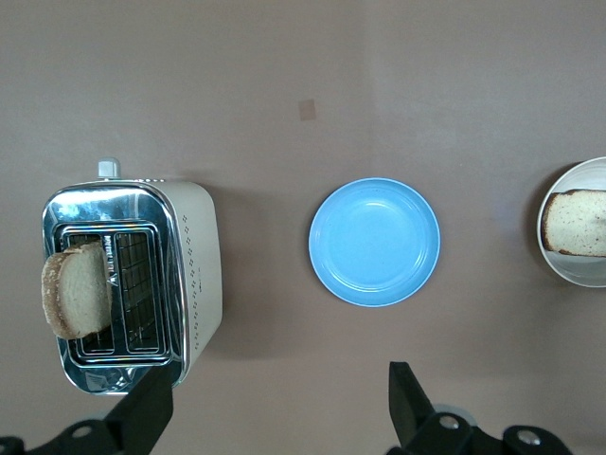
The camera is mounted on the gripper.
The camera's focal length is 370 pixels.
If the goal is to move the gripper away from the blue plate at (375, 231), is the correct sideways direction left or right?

Left

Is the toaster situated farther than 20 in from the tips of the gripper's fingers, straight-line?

Nope

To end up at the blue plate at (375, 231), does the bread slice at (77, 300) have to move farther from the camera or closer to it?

Farther

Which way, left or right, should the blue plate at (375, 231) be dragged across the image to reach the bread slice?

Left

